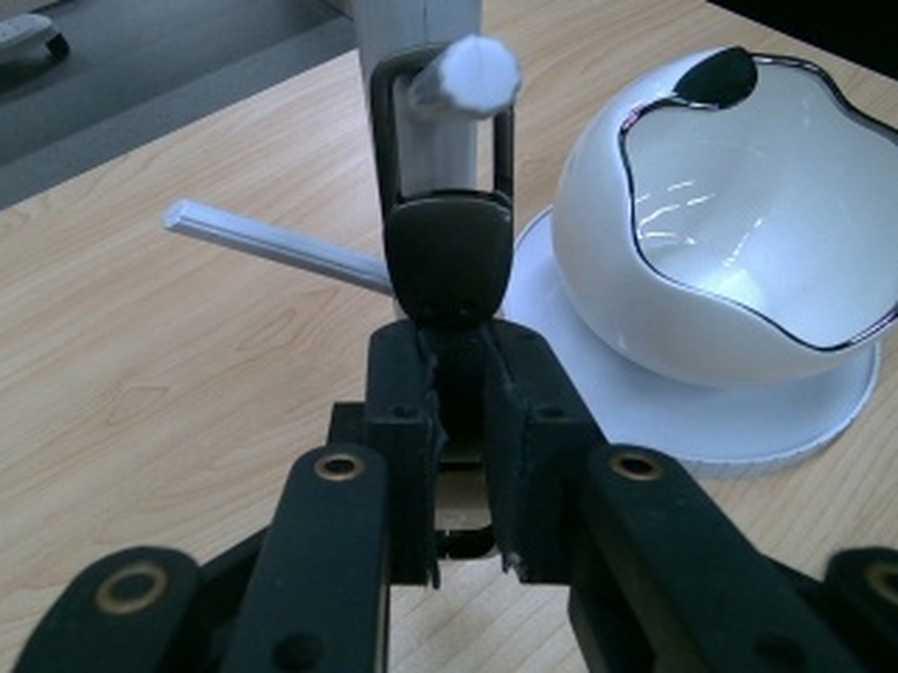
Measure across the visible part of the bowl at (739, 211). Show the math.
Physical span ≈ 12.1 cm
Edge pixels: (726, 386), (751, 53)
Apparent span = √((751 − 726)² + (386 − 53)²) = 334 px
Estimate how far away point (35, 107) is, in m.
1.51
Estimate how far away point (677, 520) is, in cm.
6.2
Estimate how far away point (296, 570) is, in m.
0.06
